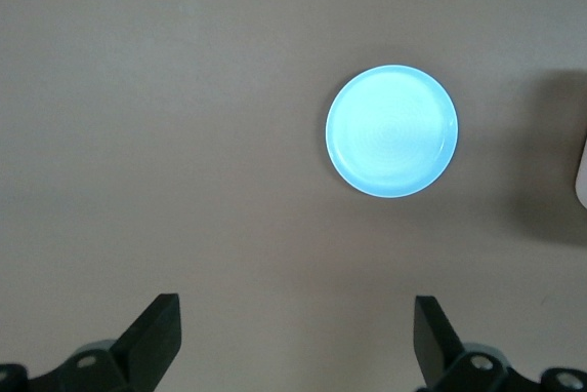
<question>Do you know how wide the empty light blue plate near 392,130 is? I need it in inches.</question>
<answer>7.4 inches</answer>
